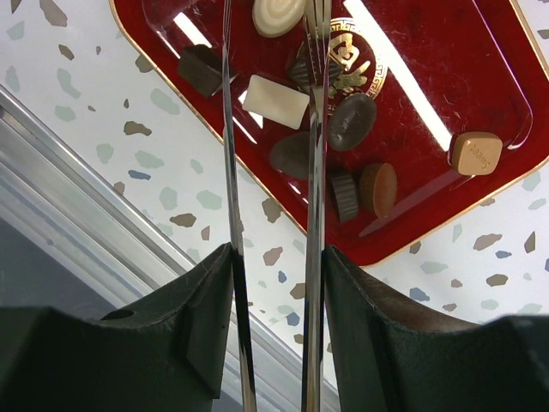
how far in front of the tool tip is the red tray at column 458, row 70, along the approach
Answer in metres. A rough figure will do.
About 0.11 metres along the axis.
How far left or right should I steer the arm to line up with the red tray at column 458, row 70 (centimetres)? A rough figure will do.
Looks like 11 centimetres to the right.
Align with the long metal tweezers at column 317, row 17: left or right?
My answer: right.
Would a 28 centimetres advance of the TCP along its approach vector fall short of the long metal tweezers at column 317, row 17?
No.
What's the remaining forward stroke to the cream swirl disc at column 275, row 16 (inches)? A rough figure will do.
Around 5 inches forward.
